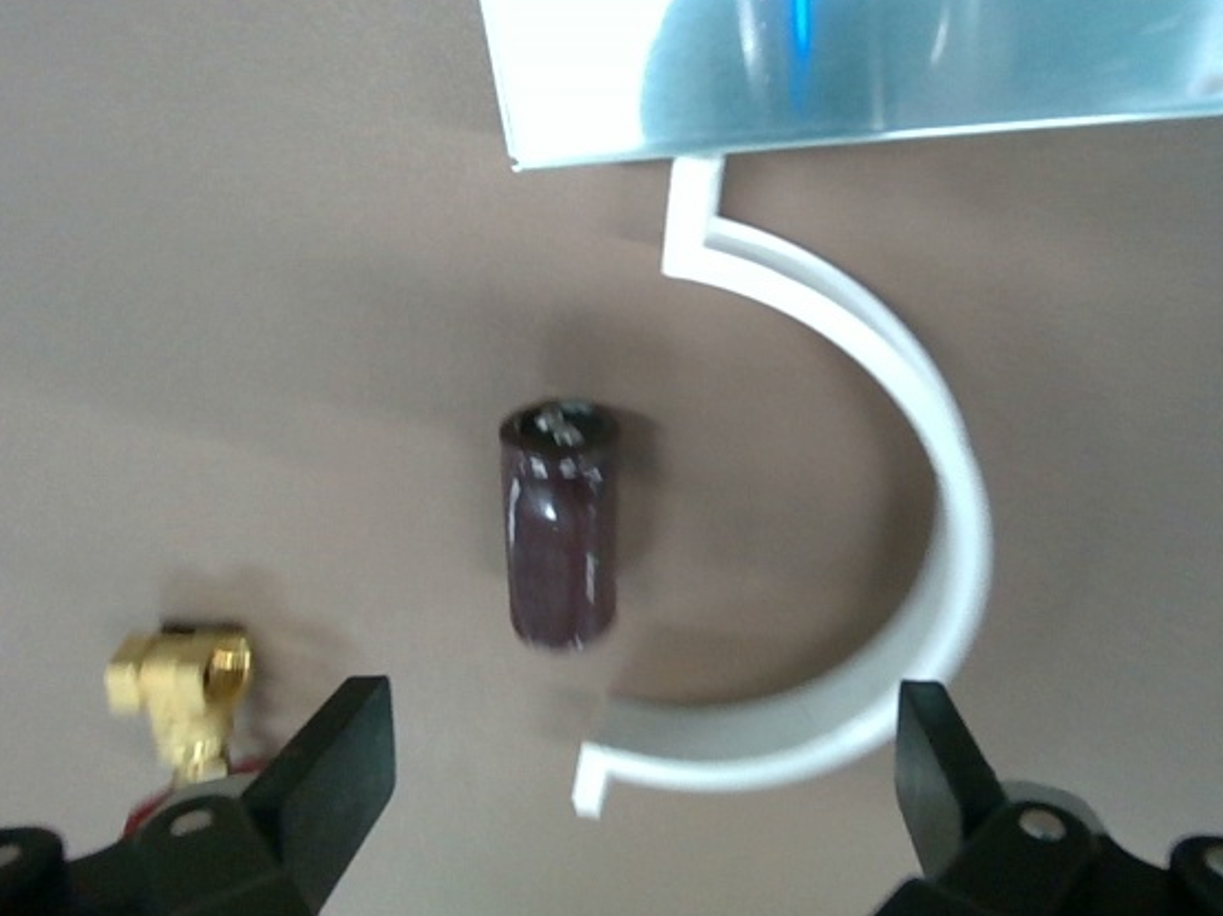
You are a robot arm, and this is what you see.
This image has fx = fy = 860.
Q: To slide the curved white plastic clip horizontally in the image until it touches the dark brown cylindrical capacitor, which way does the curved white plastic clip move, right or left?
A: Left.
Q: Suppose something hits the dark brown cylindrical capacitor on the side next to the curved white plastic clip. Does the dark brown cylindrical capacitor move left or right in the image?
A: Left.
